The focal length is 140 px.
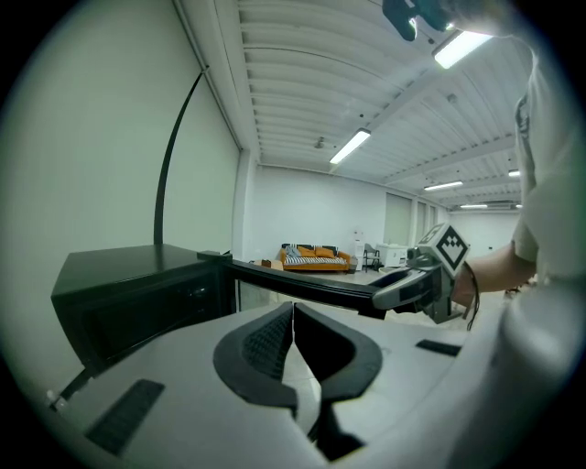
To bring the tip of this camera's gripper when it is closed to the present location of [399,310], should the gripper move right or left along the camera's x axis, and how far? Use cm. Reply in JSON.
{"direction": "right", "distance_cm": 19.5}

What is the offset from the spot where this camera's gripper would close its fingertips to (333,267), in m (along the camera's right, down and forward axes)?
(1.081, 0.798, 3.366)

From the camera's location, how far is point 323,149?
2866mm

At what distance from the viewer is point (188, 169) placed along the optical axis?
101.6 centimetres

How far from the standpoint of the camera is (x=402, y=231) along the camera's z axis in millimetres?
4388

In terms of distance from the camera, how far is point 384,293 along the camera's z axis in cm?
16.8

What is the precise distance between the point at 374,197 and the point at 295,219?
278.9cm

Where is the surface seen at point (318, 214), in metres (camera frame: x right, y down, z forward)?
(0.752, -0.569, 3.911)

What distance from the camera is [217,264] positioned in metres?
0.341

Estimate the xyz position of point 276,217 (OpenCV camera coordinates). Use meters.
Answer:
(-0.438, -0.466, 3.745)

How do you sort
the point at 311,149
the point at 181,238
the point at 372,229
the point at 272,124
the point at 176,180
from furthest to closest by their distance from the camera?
the point at 372,229 → the point at 311,149 → the point at 272,124 → the point at 181,238 → the point at 176,180

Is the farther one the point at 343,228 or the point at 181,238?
the point at 343,228

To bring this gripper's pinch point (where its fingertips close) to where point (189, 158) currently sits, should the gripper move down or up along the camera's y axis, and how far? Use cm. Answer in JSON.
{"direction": "up", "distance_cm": 75.0}

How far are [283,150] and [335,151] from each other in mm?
1259

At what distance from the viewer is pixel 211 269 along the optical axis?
0.326m

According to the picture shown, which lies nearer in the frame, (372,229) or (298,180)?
(298,180)

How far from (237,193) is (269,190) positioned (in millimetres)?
1278

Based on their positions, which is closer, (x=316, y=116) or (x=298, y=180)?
(x=316, y=116)

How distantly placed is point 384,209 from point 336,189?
6.343 feet

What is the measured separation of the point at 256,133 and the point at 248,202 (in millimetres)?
1474

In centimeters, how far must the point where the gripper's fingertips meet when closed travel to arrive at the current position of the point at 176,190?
130.9

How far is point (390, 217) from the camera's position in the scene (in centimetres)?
426.7

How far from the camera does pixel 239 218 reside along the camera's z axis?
258.6cm

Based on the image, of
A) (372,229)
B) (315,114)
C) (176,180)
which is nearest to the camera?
(176,180)

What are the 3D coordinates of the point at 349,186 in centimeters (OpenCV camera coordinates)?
(178.0, -149.9, 399.1)

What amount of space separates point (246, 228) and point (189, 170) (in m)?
1.965

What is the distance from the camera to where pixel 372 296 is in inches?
7.22
